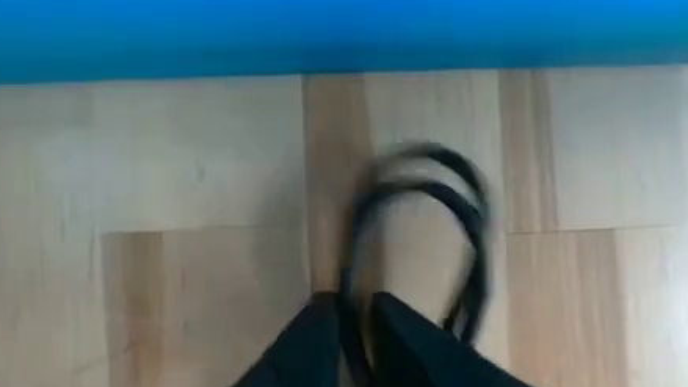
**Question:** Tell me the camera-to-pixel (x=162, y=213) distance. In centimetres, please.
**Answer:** 9.9 centimeters

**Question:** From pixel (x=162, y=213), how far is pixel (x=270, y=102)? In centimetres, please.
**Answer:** 3.1 centimeters

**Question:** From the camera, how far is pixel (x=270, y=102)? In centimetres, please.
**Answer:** 10.3 centimeters

